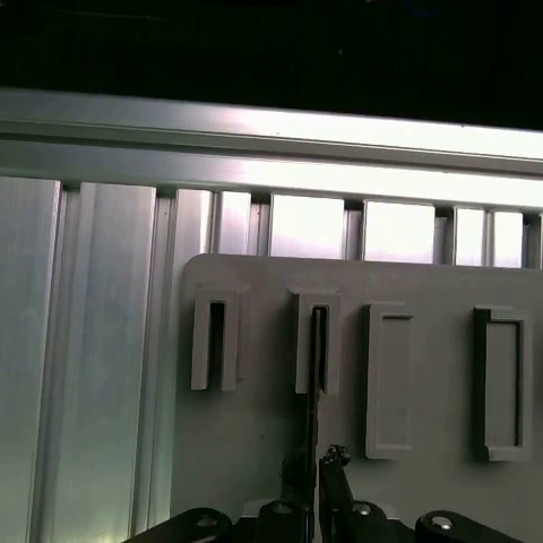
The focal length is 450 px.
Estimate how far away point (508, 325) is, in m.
0.177
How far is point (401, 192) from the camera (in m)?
0.192
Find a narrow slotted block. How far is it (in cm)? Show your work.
Position in the image: (389, 319)
Opposite edges: (387, 458), (390, 303)
Size in the image = √((390 − 387)² + (458 − 303)²) = 155 px
Actual size ≈ 5.9 cm
Depth = focal length × actual size / size in the image = 450 × 5.9 / 155 = 17.1 cm
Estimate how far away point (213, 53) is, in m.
0.838
